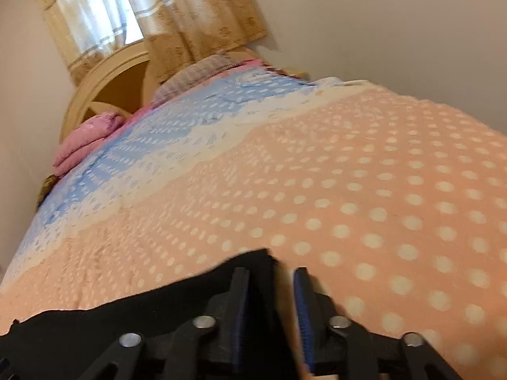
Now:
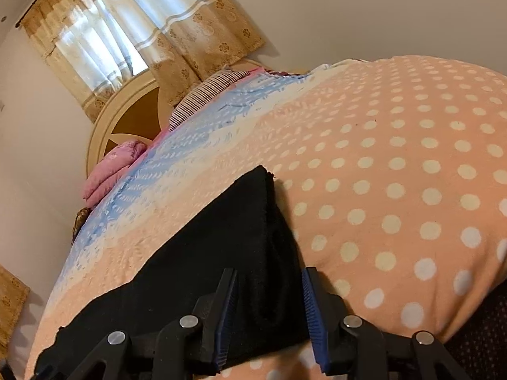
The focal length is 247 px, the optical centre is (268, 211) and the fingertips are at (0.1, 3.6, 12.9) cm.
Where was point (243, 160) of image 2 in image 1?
[228, 191]
